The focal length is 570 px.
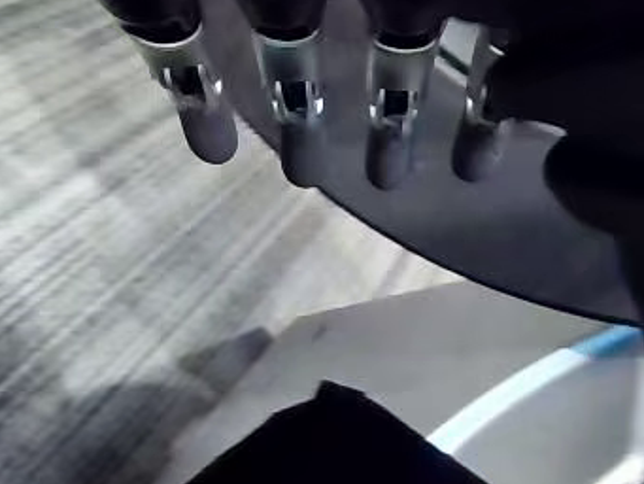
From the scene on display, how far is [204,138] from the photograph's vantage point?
17.9 cm

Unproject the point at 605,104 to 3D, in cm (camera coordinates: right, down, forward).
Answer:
(2.8, -1.4, 5.4)

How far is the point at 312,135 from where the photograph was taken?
17.5 cm

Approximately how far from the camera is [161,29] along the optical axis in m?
0.127

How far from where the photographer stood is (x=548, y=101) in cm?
5.9

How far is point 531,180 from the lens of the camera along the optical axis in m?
0.188

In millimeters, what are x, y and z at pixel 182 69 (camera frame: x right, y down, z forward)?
(-34, -43, 151)

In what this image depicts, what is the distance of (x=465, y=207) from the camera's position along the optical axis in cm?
19.7

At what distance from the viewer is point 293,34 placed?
0.474 ft

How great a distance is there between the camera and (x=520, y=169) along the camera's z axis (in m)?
0.188

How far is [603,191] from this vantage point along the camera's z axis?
0.059 m

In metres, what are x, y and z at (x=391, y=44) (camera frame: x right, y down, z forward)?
(0.017, -0.048, 0.139)

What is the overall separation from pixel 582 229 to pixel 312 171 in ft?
0.300
